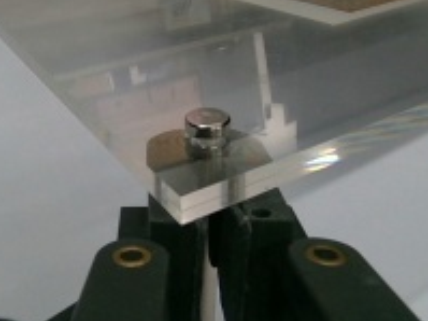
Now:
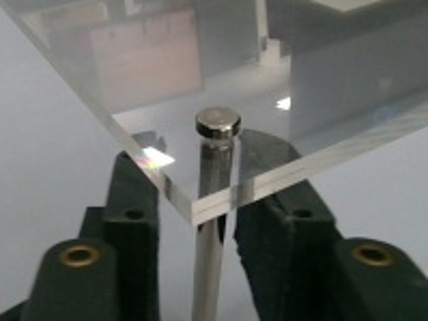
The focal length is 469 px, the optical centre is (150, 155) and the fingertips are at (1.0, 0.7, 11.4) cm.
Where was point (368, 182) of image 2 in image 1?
[359, 213]
